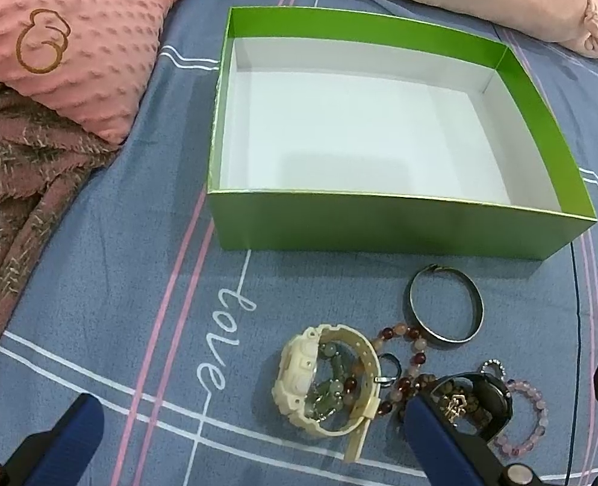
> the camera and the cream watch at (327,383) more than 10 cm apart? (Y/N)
Y.
